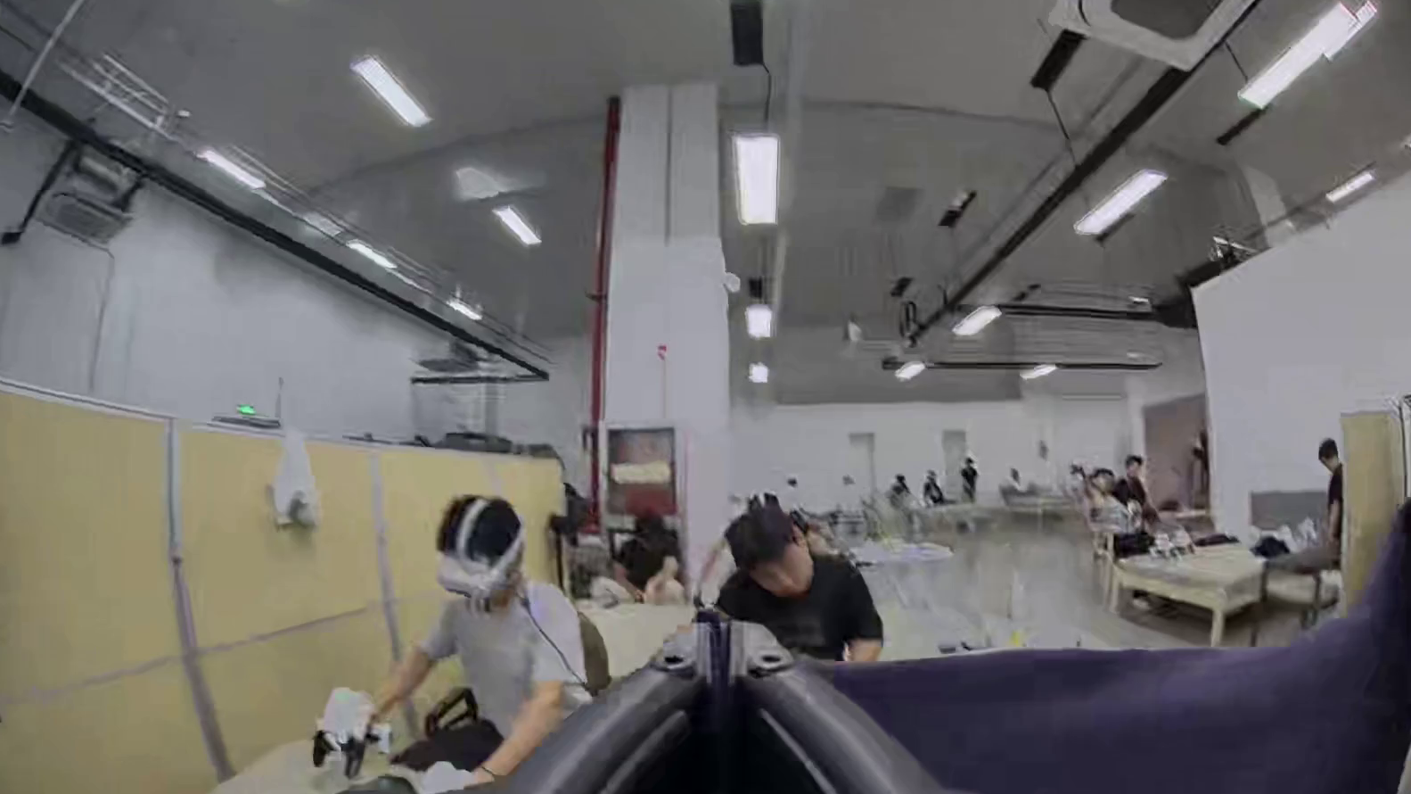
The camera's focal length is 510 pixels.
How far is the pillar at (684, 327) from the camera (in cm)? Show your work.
Physical span ~ 106.0 cm
Edge pixels: (608, 325), (729, 329)
Apparent span = sqrt((729 - 608)**2 + (329 - 325)**2) = 121 px
Depth = focal length * physical span / apparent span = 510 * 106.0 / 121 = 446.8 cm
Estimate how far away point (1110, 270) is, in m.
7.751
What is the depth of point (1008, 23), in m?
3.301
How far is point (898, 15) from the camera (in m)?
3.467
